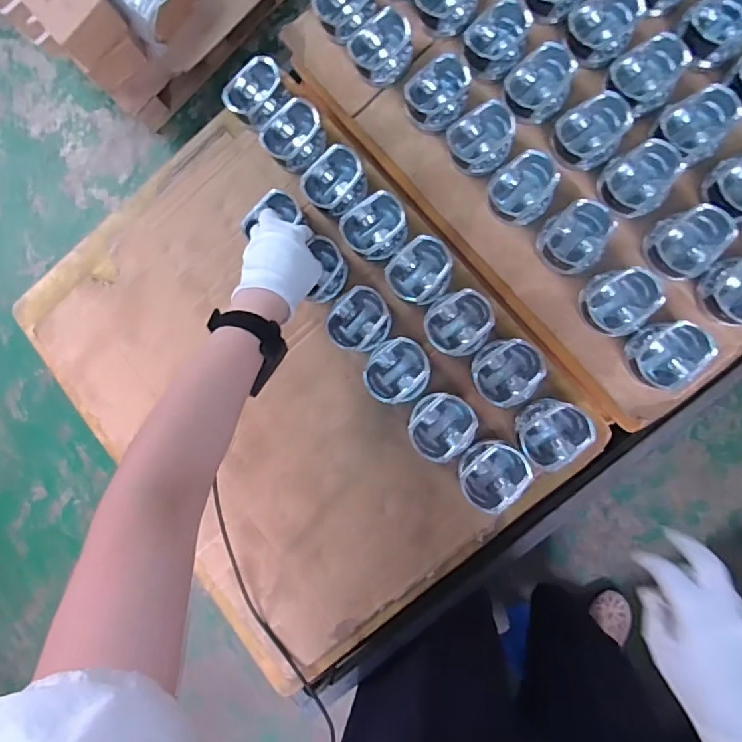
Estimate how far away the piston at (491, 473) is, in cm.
56.1
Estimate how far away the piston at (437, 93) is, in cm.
60.7
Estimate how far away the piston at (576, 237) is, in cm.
56.7
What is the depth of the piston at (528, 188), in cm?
57.9
